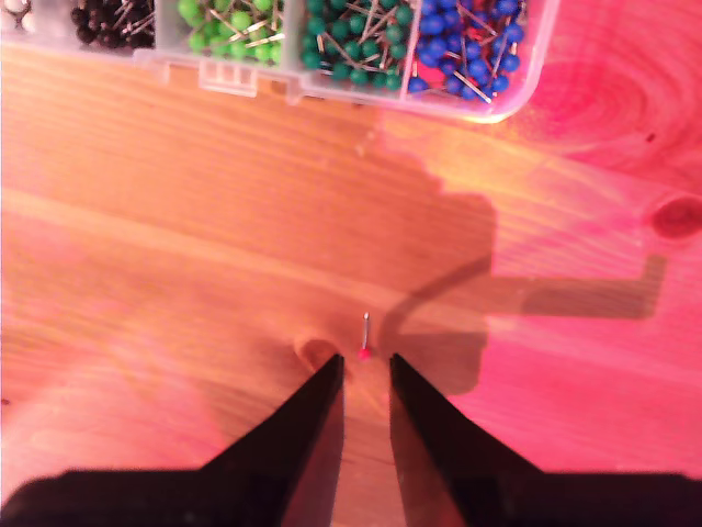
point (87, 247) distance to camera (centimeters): 14.1
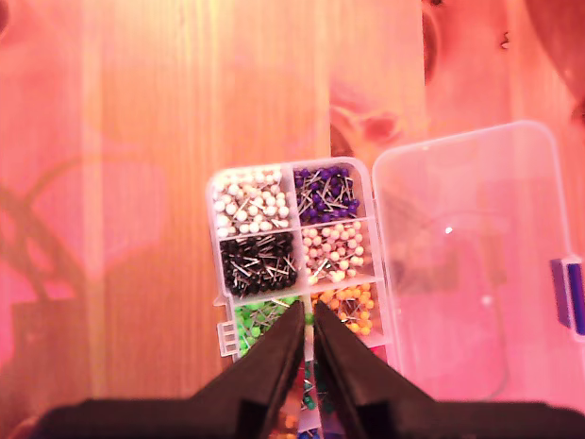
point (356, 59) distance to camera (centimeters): 19.1
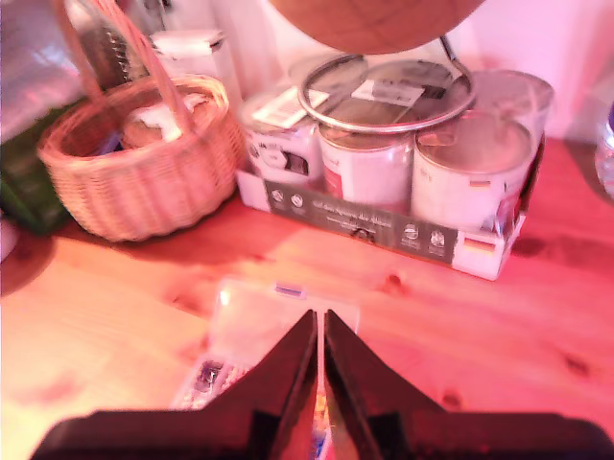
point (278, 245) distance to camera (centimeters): 48.8
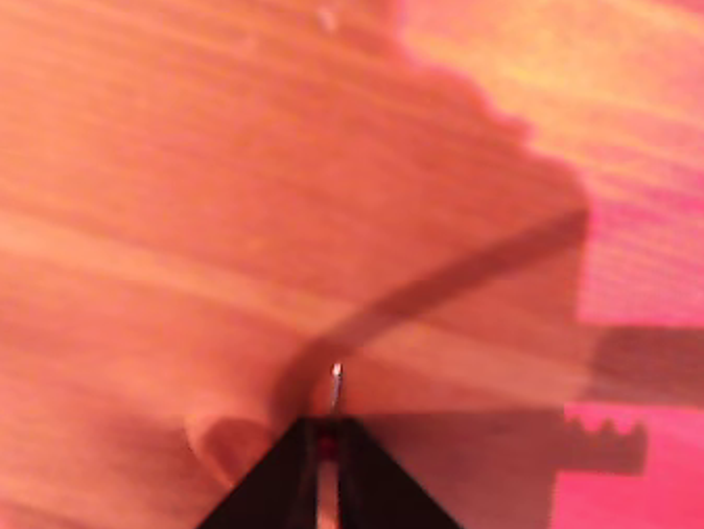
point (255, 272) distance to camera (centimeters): 12.3
